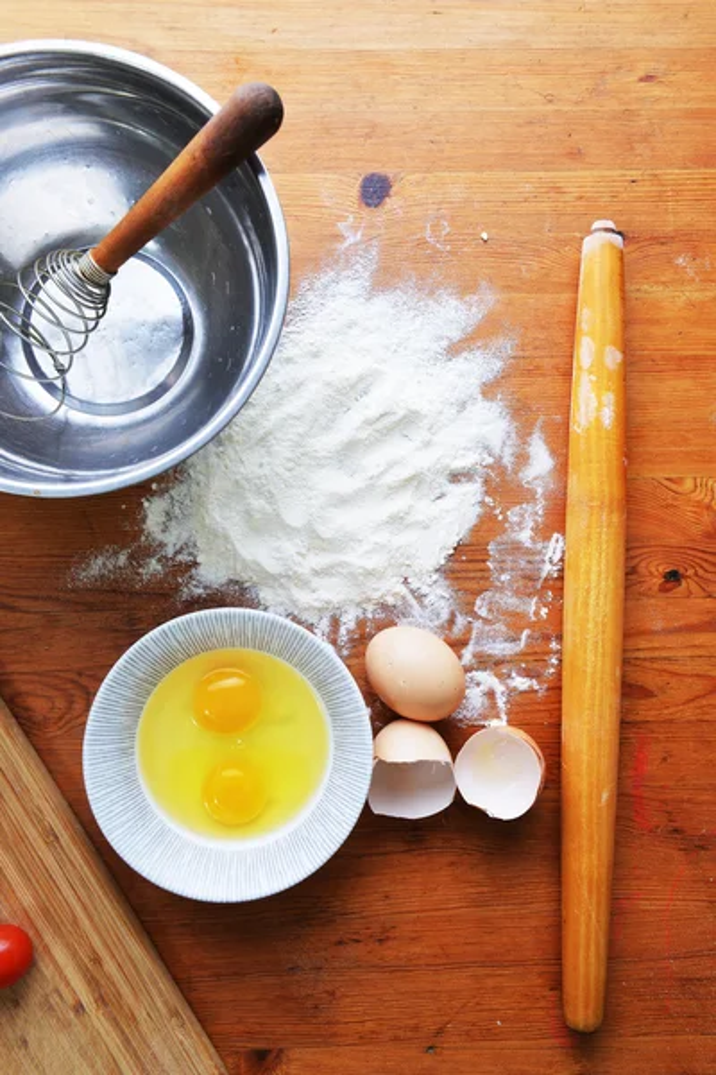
grip width for the broken eggshell located at [410, 771] (metres): 0.041
estimated width of the pile of white flour located at [371, 484] (metres): 0.201
real length of the wooden rolling pin located at [591, 629] (metres): 0.421
width of the white ceramic bowl located at [192, 850] (metres): 0.149
the wooden rolling pin located at [591, 629] width across (metres): 0.026
